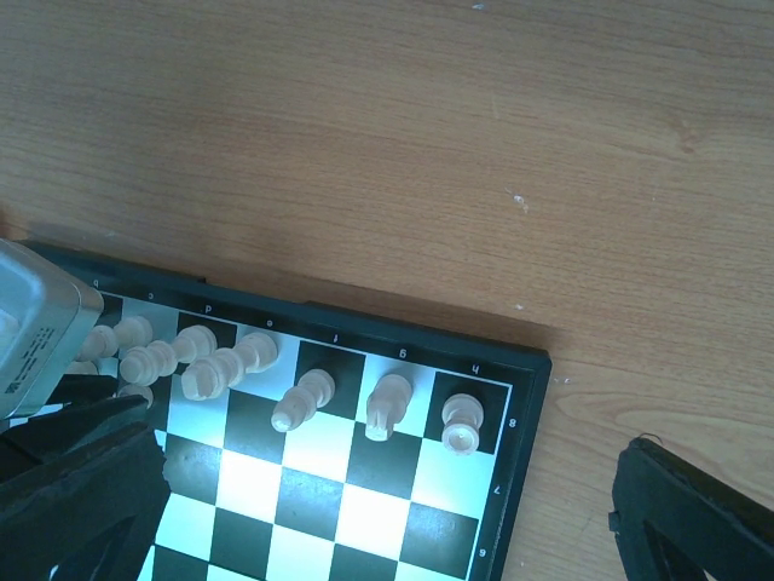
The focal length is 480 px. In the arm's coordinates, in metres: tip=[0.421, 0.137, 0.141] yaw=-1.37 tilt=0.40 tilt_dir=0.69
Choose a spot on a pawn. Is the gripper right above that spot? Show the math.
Pawn: pixel (316, 387)
Where the gripper would land: (444, 343)
Offset right in the picture: about -0.053 m
Offset up in the picture: about -0.019 m
Picture right, in the arm's axes = (cos(yaw), sin(yaw)) = (cos(-1.37), sin(-1.37)) = (0.199, -0.980)
Picture up, in the arm's axes = (-sin(yaw), cos(yaw)) = (0.980, 0.199)
Move = offset right * picture right + offset up * picture up = -0.053 * (0.199, -0.980) + (-0.019) * (0.980, 0.199) = (-0.029, 0.048) m
Goal = tip + move = (0.421, 0.137) + (-0.029, 0.048) = (0.392, 0.185) m
Length of the move = sqrt((-0.029)^2 + 0.048^2) = 0.056 m
Lined up (within 0.02 m)? 0.056 >= 0.02, so no
